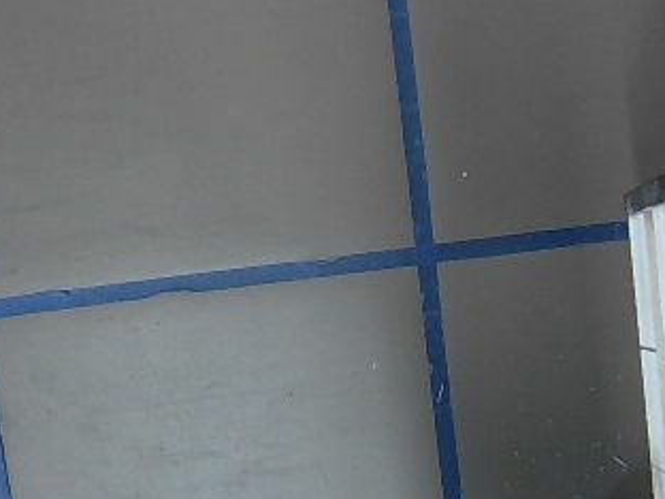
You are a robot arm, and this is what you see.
Query: In this photo, does point <133, 478> lie less than 10 inches from the point the shot was taken from?
Result: No
Query: depth from camera for point <239, 124>
Answer in inches. Digits only.
Result: 20.1
Query: does point <92, 485> exceed 9.2 inches in distance from the camera
Result: Yes
Query: I'd like the distance from the camera to point <265, 267>. Answer in inches. Digits only.
Result: 20.3
Query: Give an estimate of the distance between point <239, 124> and point <239, 13>. Answer in inches. Digits only.
Result: 2.2
Query: Measure the straight-line distance from point <133, 478> to point <265, 267>. Answer in inches. Digits only.
Result: 5.2
Query: Estimate depth: point <344, 244>. Answer in inches. Digits only.
Result: 20.2
